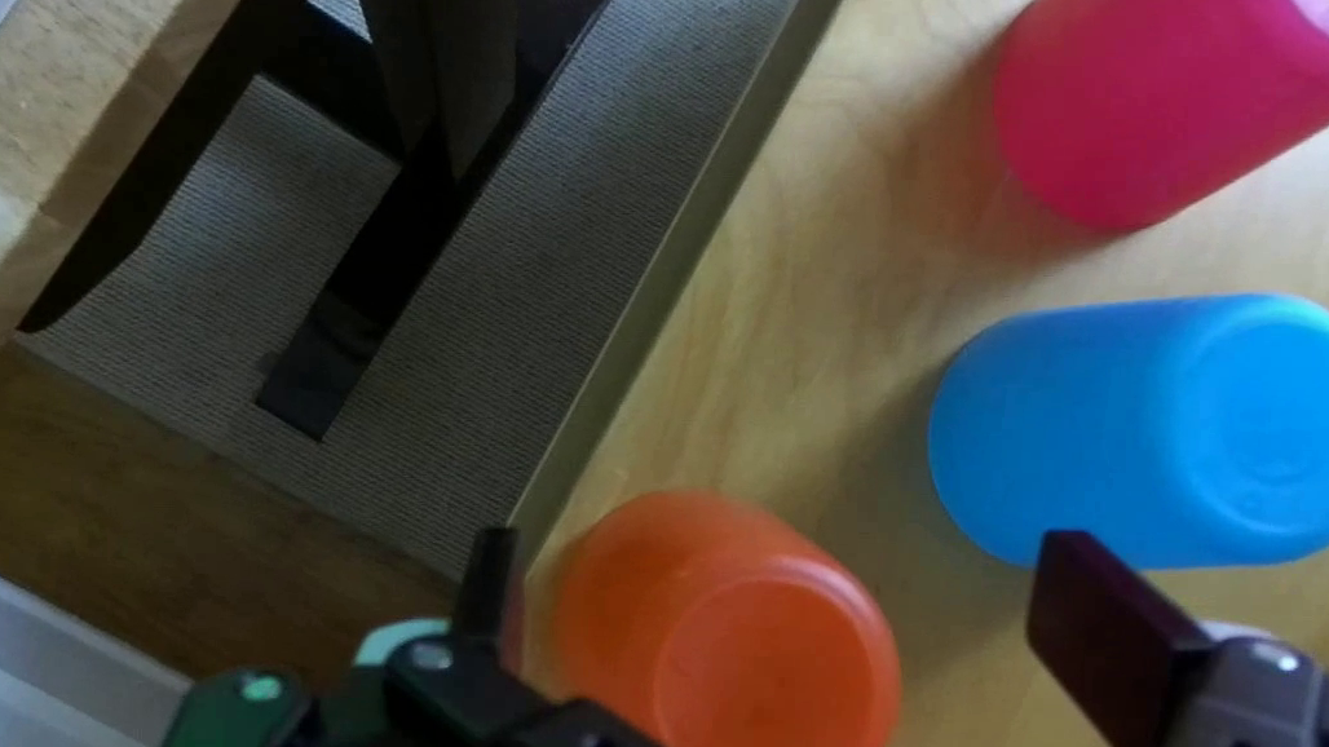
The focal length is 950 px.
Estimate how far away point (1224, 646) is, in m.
0.118
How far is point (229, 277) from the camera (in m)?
1.011
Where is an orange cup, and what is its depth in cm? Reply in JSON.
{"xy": [775, 668], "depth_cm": 18.1}
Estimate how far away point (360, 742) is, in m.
0.110
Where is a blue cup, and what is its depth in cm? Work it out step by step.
Pixel: (1157, 429)
Opposite edges: (1155, 300), (1168, 569)
Size in the image = sqrt((1168 - 1155)**2 + (569 - 300)**2) = 269 px
Actual size ~ 5.9 cm
Depth = focal length * actual size / size in the image = 950 * 5.9 / 269 = 20.8 cm
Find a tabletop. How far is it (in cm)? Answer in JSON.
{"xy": [795, 368], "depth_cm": 27.0}
